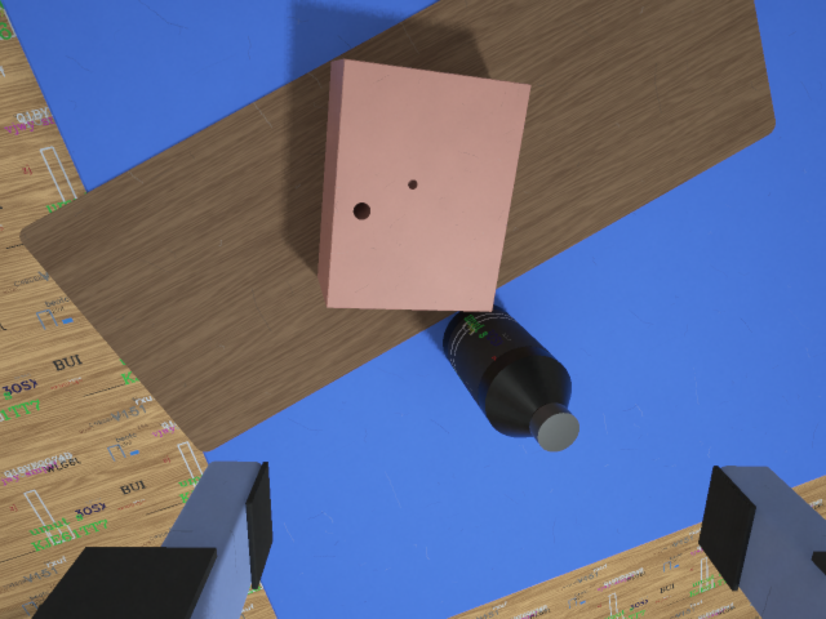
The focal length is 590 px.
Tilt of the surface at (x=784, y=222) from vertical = 90°
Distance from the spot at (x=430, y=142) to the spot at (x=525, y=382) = 6.8 in
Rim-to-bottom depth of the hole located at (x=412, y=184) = 0.3 in
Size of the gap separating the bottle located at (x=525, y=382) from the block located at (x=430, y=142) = 0.9 in
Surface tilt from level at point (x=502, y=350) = 90°
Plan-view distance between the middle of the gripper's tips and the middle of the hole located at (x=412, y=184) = 2.2 in
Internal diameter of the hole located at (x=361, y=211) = 0.5 in
